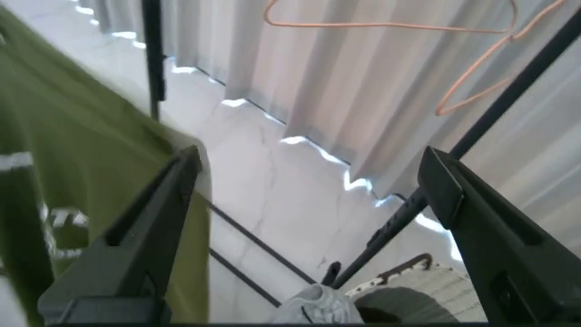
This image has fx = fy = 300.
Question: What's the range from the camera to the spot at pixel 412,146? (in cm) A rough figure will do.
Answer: about 118 cm

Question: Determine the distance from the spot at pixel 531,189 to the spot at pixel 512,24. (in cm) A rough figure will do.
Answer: about 59 cm

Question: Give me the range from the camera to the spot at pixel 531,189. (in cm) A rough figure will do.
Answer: about 105 cm

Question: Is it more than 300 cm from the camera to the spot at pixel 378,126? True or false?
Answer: false

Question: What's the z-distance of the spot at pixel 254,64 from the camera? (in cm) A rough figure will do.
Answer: about 151 cm

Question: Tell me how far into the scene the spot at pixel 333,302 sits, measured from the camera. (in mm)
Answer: about 520 mm

